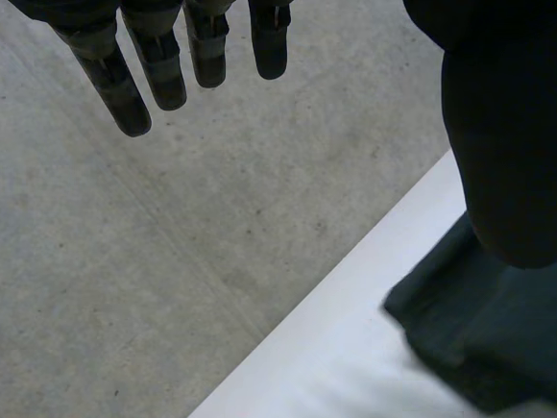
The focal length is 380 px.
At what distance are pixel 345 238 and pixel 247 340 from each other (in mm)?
259

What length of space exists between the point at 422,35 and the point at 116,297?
0.872 m

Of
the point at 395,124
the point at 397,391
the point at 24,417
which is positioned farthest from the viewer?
the point at 395,124

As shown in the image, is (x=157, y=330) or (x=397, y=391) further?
(x=157, y=330)

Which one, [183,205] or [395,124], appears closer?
[183,205]

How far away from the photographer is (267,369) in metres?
0.496

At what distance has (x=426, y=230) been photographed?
513mm

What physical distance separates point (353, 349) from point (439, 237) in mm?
183

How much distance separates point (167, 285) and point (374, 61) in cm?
63.7

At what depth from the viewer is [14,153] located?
22.01 inches

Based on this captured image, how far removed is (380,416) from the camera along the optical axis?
10.61 inches

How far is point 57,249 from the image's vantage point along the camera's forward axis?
551 mm

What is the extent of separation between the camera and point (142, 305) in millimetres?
575

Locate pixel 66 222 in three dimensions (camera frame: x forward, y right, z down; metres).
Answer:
(0.563, -0.318, 0.020)

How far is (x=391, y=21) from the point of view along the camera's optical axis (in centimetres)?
87.3

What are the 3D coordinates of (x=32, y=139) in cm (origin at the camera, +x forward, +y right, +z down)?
(57.1, -37.4, -10.5)

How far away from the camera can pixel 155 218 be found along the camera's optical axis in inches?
23.91
